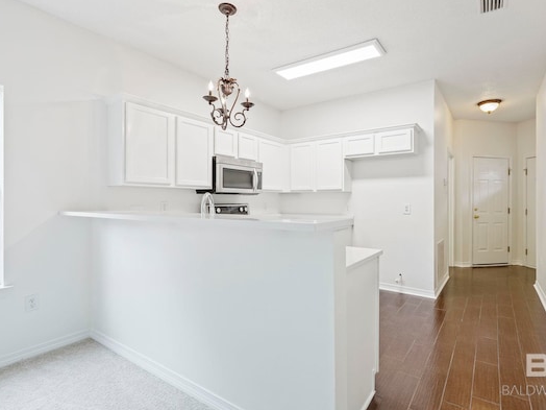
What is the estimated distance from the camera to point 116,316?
2654 mm

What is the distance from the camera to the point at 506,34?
8.86 ft

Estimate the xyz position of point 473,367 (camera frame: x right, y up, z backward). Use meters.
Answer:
(1.50, -1.21, -2.16)

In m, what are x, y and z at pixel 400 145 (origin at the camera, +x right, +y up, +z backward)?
(1.66, 0.77, -3.79)

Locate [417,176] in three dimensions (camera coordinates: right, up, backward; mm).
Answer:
(1968, 383, -3954)

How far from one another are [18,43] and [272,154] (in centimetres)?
293

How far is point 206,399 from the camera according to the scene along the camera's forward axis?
75.4 inches

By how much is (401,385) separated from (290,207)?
352 cm

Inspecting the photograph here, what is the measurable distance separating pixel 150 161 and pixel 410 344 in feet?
9.65

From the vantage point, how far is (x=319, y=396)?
143 cm

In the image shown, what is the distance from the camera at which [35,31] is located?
106 inches

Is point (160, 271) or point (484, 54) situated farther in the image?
point (484, 54)

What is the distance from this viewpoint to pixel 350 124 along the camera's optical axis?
15.0 feet

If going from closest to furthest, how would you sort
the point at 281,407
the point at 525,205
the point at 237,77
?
the point at 281,407 < the point at 237,77 < the point at 525,205

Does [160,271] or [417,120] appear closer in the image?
[160,271]

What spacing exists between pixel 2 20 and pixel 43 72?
0.41 metres

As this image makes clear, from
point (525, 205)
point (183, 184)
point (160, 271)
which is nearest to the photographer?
point (160, 271)

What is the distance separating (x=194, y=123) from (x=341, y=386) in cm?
294

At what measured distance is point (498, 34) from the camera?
8.87 ft

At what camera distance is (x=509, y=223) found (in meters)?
5.64

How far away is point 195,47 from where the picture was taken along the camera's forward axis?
324 cm

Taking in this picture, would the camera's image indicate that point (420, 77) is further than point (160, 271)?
Yes

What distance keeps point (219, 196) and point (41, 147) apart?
6.52ft
